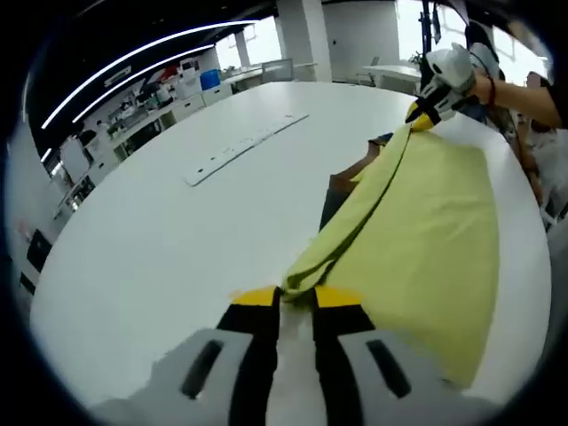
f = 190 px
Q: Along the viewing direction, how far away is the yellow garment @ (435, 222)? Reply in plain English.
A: The yellow garment @ (435, 222) has a depth from the camera of 150 mm.
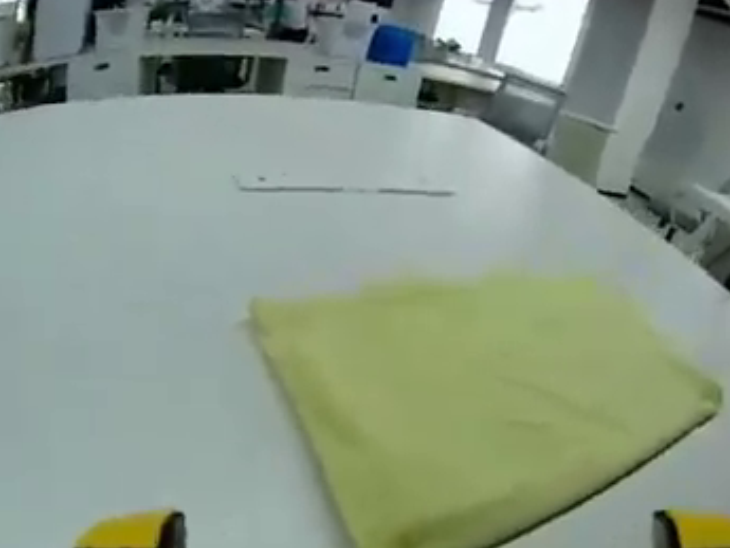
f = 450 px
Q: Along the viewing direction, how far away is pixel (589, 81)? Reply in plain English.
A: Pixel (589, 81) has a depth from the camera of 3987 mm.
